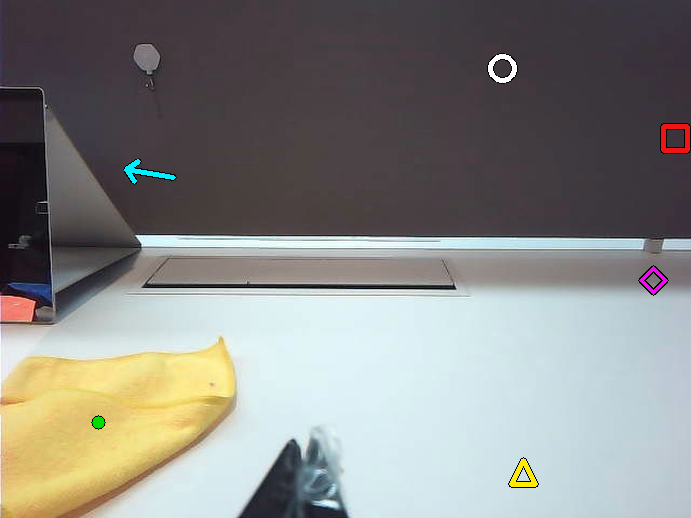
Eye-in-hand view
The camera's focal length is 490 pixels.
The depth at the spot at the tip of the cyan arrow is 654 millimeters.
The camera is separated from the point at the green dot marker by 338 millimeters.
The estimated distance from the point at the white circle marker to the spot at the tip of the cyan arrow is 501 millimeters.
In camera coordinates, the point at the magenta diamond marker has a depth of 618 millimeters.
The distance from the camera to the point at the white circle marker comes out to 611 millimeters.
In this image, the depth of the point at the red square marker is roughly 648 millimeters.
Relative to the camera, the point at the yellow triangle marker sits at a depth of 324 millimeters.
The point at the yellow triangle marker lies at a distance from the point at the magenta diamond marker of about 412 millimeters.
